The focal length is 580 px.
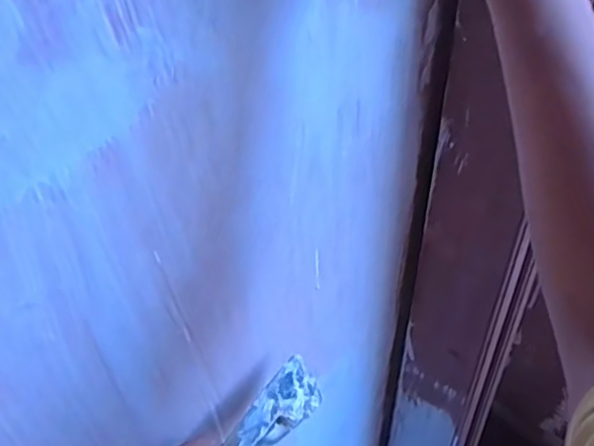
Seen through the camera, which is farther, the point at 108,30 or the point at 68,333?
the point at 68,333

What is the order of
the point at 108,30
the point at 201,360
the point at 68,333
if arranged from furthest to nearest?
the point at 201,360, the point at 68,333, the point at 108,30

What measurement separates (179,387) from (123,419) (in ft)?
0.150

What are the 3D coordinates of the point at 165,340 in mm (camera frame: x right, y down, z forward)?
(-86, 75, 401)

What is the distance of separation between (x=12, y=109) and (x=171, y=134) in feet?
0.286

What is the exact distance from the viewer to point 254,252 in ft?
1.431

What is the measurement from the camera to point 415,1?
446mm

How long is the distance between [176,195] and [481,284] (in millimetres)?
394

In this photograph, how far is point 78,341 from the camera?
338 mm

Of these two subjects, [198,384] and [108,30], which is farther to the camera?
[198,384]

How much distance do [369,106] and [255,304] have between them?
183 mm

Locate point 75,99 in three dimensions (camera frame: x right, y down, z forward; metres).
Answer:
(-0.099, -0.056, 0.262)

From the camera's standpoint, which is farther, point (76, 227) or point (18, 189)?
point (76, 227)

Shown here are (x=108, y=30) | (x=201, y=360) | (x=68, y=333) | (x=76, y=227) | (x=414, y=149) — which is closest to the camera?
(x=108, y=30)

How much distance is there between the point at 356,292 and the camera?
2.067 ft

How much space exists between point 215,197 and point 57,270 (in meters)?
0.104

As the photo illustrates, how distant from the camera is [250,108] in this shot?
35.3 centimetres

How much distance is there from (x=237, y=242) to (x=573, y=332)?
0.220 m

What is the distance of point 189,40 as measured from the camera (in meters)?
0.293

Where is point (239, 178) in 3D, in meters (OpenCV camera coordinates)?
(-0.037, -0.030, 0.378)

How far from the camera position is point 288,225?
0.455 m

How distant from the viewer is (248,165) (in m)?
0.379

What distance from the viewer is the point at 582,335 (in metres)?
0.290
